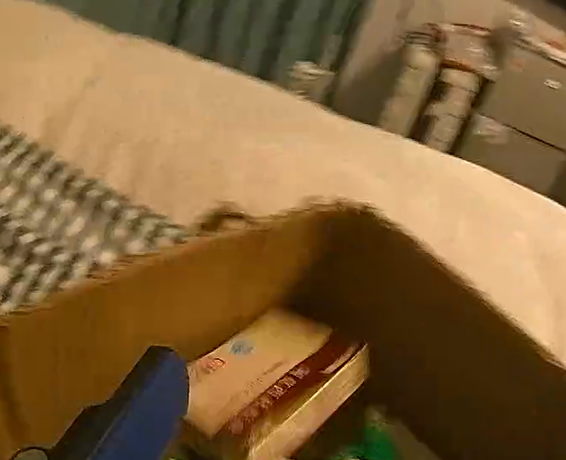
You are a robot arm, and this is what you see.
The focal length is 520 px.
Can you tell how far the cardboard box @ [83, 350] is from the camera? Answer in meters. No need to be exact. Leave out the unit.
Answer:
0.24
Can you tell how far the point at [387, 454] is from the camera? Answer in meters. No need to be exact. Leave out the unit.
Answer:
0.29
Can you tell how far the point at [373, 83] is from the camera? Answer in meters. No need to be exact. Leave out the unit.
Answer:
2.20
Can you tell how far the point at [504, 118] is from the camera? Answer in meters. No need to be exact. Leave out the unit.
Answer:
1.77
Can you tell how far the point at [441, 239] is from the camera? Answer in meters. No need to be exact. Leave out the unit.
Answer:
0.52
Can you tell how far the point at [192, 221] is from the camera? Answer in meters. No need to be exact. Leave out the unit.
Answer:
0.45
